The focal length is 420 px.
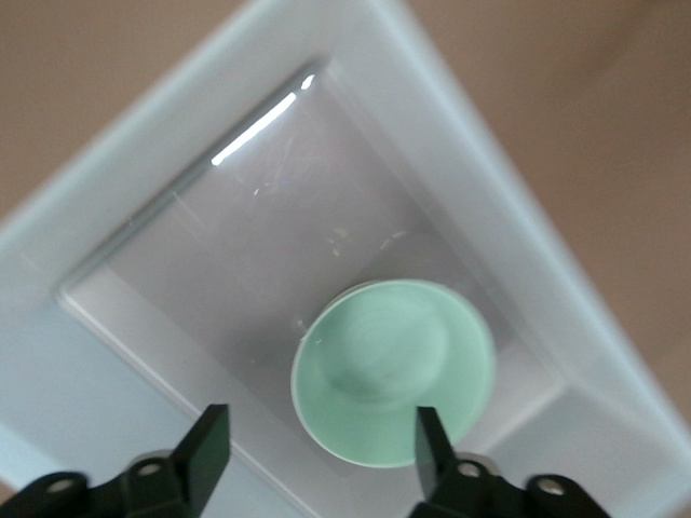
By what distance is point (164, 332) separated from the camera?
265 mm

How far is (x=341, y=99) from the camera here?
241mm

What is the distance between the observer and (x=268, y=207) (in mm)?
253

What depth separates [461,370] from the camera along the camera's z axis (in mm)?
270

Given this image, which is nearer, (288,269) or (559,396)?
(288,269)

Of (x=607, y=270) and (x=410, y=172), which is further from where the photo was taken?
(x=607, y=270)

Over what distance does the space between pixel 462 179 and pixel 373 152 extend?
6.6 centimetres

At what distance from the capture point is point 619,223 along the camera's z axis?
11.36 inches

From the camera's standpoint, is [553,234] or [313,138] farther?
[553,234]

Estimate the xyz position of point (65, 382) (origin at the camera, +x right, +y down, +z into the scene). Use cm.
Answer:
(-15.6, 6.5, 22.8)

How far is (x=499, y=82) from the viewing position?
254 mm

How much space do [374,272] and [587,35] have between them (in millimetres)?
197

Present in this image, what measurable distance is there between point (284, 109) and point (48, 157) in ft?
0.44

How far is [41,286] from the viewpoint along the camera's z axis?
230mm

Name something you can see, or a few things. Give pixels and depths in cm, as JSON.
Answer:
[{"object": "bowl", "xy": [393, 368], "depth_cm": 28.8}]

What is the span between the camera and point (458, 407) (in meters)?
0.27

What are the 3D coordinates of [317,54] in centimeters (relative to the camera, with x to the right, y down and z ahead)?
(-1.7, -11.7, 23.3)

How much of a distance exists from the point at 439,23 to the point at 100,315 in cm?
26.9
